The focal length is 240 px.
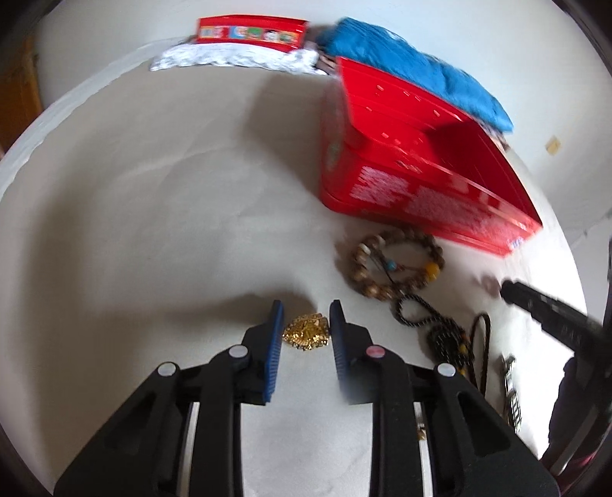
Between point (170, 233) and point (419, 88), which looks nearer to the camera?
point (170, 233)

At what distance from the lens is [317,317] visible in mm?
123

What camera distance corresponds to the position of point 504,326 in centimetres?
16.4

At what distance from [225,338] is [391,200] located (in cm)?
14.2

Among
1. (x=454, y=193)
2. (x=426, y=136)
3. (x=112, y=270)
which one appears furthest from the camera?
(x=426, y=136)

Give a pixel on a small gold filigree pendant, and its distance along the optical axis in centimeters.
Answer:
(306, 336), 11.7 centimeters

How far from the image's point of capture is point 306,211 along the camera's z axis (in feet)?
0.558

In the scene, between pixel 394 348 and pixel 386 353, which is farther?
pixel 394 348

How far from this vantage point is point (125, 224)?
0.131 metres

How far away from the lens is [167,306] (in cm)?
11.4

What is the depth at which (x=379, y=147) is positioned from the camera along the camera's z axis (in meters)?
0.127

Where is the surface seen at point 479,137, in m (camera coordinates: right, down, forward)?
(0.275, -0.178, 0.269)

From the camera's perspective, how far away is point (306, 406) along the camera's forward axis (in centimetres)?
10.6

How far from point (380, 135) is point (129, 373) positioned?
13.31 inches

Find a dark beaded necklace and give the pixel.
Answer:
[448,337]

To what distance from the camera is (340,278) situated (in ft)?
0.491

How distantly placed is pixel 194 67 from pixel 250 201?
0.347m

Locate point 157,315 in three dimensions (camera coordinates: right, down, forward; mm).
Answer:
(-83, 37, 110)

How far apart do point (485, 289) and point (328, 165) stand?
18.8cm
